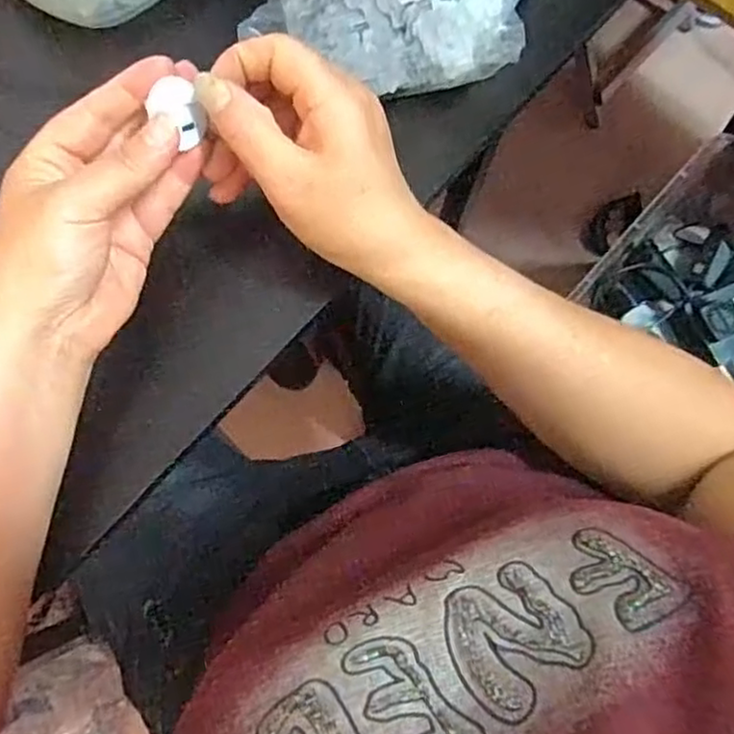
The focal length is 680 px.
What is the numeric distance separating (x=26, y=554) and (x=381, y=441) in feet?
0.900

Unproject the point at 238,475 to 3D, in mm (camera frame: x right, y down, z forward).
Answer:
(-100, 83, 529)

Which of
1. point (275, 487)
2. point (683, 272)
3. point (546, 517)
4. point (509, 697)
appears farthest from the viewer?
point (683, 272)

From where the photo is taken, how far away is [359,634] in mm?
264

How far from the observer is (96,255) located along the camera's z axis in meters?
0.294

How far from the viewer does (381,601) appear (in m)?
0.276

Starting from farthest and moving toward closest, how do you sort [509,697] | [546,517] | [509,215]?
1. [509,215]
2. [546,517]
3. [509,697]

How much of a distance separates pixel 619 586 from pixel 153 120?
0.263 metres

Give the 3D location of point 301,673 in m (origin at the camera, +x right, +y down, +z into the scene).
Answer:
(-0.024, 0.111, 0.257)

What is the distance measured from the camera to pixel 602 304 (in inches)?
32.47

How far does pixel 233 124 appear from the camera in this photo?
0.981ft

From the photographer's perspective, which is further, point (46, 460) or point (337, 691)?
point (46, 460)

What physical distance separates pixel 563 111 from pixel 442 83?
2.753 ft

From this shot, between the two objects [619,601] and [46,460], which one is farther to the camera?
[46,460]

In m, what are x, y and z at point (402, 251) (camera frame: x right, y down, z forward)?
(0.017, -0.056, 0.328)

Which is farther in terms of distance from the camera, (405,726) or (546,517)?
(546,517)

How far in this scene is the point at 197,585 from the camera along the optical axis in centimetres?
51.6

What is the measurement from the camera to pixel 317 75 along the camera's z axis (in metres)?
0.294

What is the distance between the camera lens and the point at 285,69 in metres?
0.298

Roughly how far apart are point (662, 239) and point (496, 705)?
742 millimetres

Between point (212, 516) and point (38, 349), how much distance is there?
0.269 meters

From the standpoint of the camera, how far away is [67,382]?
0.306 m

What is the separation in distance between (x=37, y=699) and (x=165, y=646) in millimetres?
647
